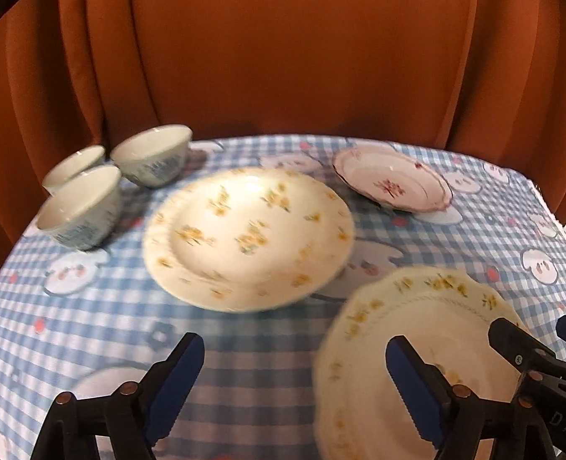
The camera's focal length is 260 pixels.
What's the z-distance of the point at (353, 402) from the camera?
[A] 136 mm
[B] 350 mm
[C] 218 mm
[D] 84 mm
[A]
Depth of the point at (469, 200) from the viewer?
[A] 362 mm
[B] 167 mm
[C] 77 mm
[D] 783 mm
[A]
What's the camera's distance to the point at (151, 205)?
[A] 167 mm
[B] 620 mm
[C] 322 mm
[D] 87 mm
[C]
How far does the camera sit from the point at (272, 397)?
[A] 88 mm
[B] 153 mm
[B]
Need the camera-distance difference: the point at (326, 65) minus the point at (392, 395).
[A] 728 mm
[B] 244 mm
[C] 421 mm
[B]
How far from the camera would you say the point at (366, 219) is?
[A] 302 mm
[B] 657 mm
[A]
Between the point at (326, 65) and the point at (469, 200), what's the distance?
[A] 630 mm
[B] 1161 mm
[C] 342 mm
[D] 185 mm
[C]
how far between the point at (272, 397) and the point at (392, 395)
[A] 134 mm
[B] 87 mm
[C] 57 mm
[B]
